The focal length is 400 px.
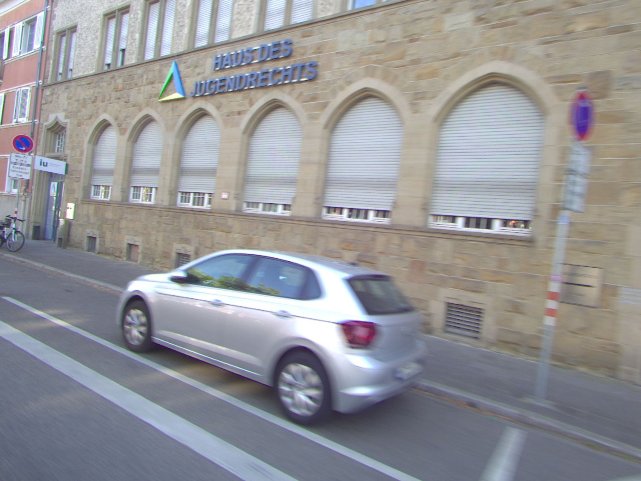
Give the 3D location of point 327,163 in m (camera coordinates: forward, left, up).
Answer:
(9.37, -0.18, 1.74)

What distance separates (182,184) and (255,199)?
319cm

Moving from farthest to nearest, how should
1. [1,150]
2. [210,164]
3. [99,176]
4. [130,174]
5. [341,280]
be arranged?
[1,150] > [99,176] > [130,174] > [210,164] > [341,280]

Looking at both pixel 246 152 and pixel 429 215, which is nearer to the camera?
pixel 429 215

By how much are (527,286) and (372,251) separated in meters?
3.02

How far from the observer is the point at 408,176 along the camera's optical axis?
7924 mm

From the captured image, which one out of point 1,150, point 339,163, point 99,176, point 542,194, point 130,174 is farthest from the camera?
point 1,150

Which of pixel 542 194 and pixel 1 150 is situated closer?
pixel 542 194

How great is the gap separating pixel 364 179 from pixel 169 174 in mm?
6745

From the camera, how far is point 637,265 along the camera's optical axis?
568 centimetres

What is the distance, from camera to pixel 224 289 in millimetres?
4251

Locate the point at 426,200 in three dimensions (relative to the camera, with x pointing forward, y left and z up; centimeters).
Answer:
(772, -210, 76)

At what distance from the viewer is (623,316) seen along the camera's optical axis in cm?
573

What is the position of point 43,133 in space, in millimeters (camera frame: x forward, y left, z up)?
(17727, 11782, 4369)

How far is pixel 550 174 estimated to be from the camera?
6462 mm

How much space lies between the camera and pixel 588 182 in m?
4.65

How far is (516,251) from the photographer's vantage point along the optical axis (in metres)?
6.66

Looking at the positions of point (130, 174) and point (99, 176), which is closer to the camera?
point (130, 174)

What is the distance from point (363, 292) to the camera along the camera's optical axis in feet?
12.1

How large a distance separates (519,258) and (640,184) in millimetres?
2002

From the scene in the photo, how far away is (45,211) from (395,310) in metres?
19.2

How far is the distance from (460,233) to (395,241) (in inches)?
52.1

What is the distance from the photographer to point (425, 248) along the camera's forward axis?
7.60m
